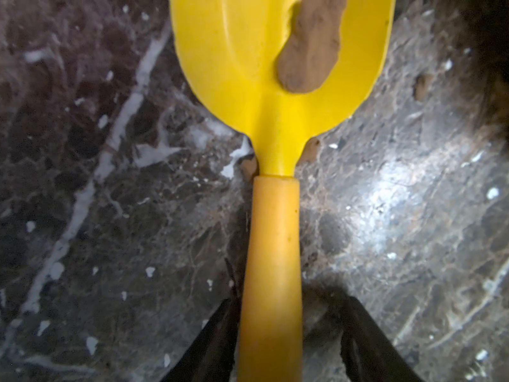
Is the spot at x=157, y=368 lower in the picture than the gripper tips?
yes
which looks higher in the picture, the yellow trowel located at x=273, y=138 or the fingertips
the yellow trowel located at x=273, y=138
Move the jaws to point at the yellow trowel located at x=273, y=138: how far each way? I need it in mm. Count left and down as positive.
5, -68
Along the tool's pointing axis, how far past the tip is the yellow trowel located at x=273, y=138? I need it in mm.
12
